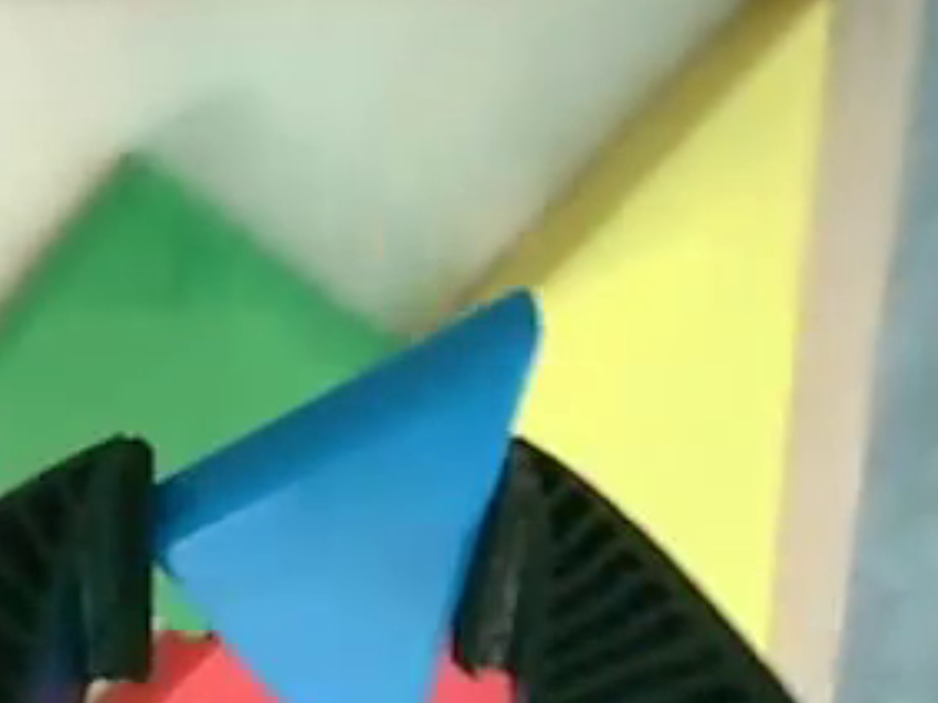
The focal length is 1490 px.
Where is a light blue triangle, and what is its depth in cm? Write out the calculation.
Pixel: (343, 555)
Endpoints: (181, 471), (469, 559)
Size in pixels = √((469 − 181)² + (559 − 471)²) = 301 px
Real size ≈ 2.3 cm
Depth = focal length × real size ÷ size in pixels = 1490 × 2.3 ÷ 301 = 11.4 cm
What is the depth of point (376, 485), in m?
0.108
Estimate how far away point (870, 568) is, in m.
0.174
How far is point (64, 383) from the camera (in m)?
0.140
